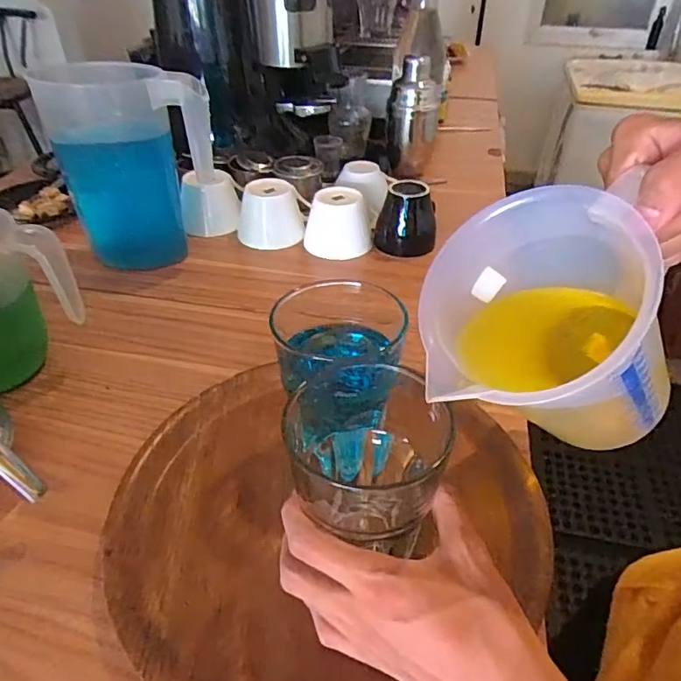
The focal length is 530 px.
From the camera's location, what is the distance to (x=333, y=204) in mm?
648

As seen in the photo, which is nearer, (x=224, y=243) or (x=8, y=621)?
(x=8, y=621)

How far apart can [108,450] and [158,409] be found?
5.4 centimetres

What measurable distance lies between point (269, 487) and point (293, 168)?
481 millimetres

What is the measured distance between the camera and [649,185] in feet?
0.81

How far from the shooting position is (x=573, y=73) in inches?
80.06

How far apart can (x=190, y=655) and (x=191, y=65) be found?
33.11 inches

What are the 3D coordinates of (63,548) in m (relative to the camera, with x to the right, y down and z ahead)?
(-0.189, 0.142, 0.359)

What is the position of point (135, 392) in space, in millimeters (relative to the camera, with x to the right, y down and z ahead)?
(-185, 47, 474)

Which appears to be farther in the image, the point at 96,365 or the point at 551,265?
the point at 96,365

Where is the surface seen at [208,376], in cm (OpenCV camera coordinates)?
(-12.2, 3.4, 48.8)

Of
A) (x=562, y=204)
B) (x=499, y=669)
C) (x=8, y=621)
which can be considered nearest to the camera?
(x=499, y=669)

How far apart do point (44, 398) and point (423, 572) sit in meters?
0.37

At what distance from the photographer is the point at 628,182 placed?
27.0cm

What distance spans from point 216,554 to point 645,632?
0.31 metres

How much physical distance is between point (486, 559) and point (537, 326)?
184mm

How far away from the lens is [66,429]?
439 mm

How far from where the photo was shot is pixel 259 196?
0.66 m

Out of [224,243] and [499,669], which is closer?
[499,669]

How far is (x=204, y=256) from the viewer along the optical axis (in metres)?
0.66

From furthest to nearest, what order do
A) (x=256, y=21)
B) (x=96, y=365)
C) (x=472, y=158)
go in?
(x=472, y=158) → (x=256, y=21) → (x=96, y=365)

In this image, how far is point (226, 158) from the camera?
774 millimetres

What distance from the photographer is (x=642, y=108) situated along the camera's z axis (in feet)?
6.27
